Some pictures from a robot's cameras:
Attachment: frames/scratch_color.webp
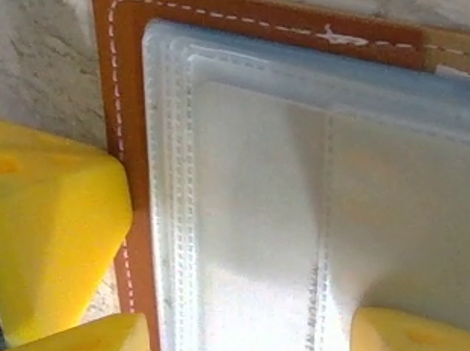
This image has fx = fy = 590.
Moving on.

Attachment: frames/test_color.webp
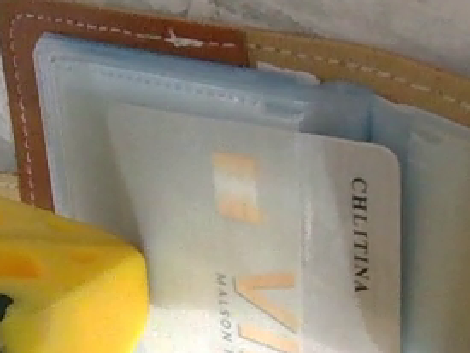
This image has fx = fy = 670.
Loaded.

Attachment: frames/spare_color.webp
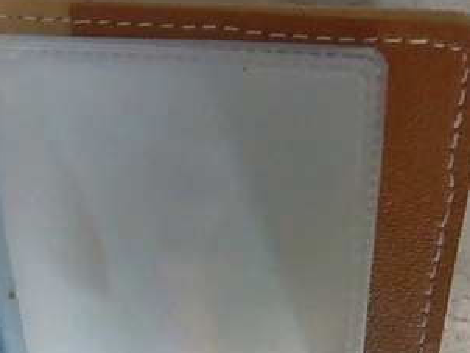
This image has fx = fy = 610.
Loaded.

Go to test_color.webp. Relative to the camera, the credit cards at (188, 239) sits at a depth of 11.6 centimetres.
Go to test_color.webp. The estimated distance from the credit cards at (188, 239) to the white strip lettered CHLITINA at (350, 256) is 3.2 centimetres.
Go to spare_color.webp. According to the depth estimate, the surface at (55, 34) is 9.1 centimetres from the camera.
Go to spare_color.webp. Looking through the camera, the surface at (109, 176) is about 9.7 centimetres away.
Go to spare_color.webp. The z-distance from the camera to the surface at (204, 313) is 10.5 centimetres.
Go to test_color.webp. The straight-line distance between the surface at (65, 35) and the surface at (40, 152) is 2.7 centimetres.
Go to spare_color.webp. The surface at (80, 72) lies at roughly 9.2 centimetres from the camera.
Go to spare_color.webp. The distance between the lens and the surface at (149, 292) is 10.4 centimetres.
